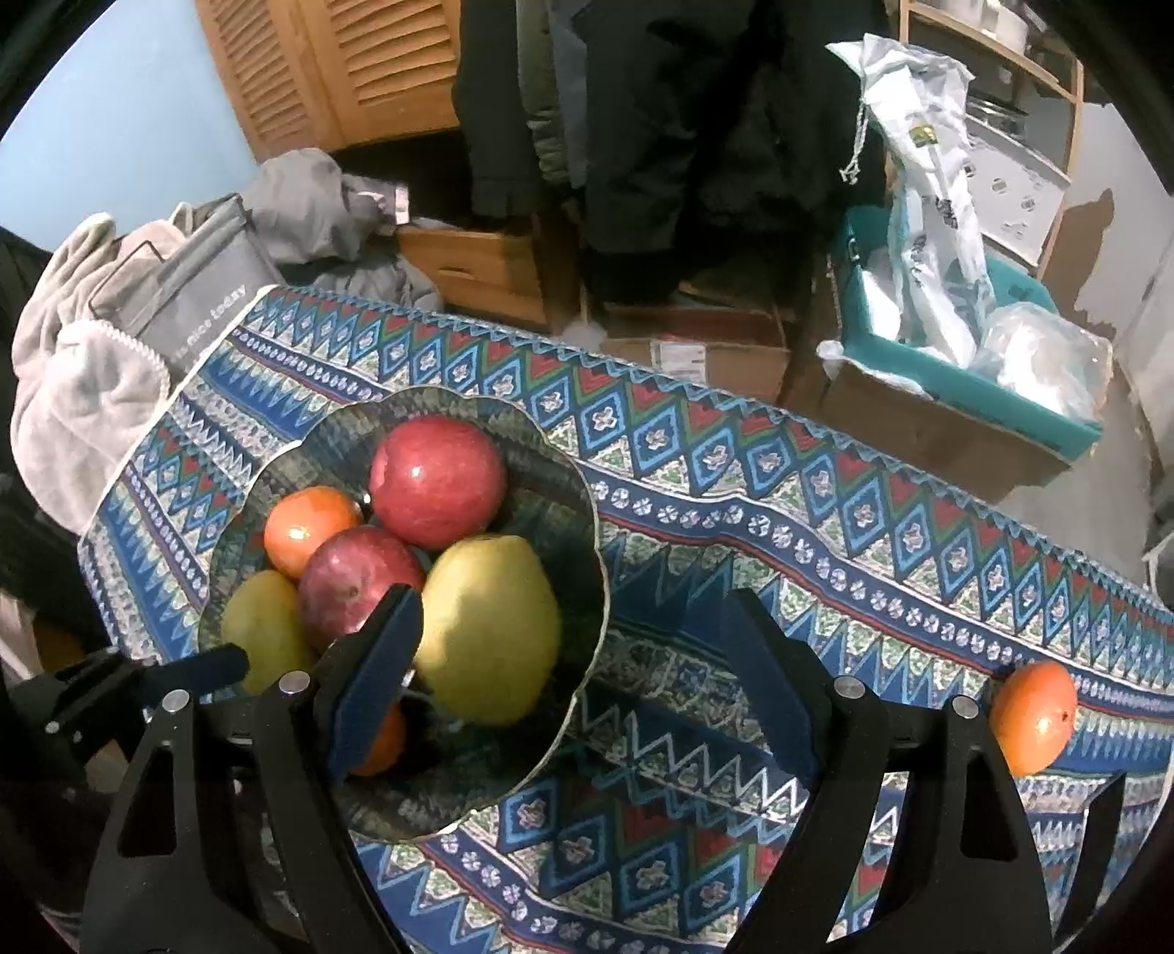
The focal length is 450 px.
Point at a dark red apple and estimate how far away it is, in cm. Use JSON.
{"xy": [438, 472], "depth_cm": 20.4}
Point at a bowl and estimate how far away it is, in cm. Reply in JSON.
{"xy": [454, 770], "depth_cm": 17.4}
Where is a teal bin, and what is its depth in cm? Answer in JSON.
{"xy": [878, 352], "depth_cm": 31.5}
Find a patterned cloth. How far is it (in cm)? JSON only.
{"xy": [650, 836], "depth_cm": 14.1}
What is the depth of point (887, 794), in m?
0.141
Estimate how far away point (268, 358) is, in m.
0.372
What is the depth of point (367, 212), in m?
0.641
